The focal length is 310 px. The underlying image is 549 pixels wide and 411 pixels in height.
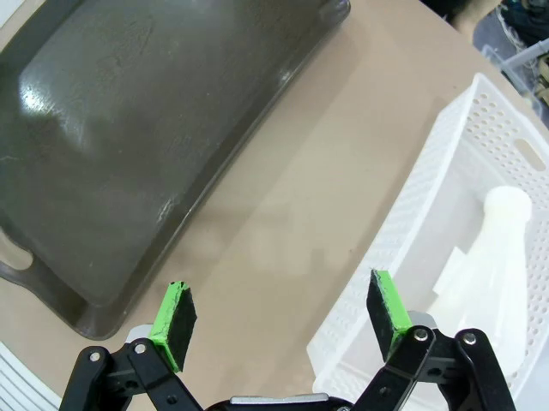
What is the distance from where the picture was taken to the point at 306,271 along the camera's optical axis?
0.25 meters

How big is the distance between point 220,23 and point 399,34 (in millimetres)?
190

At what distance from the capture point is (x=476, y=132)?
0.27 m

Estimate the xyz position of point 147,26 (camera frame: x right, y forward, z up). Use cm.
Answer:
(-12.1, 24.2, 17.9)

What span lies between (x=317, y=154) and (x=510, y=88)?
306 millimetres

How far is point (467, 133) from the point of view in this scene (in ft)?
0.90

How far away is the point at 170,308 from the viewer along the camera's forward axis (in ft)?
0.37

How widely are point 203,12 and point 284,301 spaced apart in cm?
27.4

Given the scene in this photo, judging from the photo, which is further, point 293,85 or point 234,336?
point 293,85

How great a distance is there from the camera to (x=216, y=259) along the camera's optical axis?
0.792 ft

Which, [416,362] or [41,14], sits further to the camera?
[41,14]

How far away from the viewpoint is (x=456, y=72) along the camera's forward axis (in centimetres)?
29.0

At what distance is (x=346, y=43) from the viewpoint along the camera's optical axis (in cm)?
27.3

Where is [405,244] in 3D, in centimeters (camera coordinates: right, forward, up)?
(8.3, 18.6, -2.0)

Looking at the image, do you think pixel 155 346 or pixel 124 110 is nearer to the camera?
pixel 155 346

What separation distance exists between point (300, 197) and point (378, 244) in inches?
2.90

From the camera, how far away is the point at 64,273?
0.22 m

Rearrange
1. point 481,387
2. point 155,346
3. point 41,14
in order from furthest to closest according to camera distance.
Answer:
point 41,14, point 155,346, point 481,387

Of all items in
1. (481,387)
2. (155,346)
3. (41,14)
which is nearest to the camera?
(481,387)

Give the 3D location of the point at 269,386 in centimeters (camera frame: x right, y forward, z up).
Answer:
(-0.5, 23.7, -14.8)

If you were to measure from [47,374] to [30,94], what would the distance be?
273 millimetres

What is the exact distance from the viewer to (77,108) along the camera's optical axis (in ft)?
0.75

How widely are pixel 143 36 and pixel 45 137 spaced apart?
13.1 centimetres
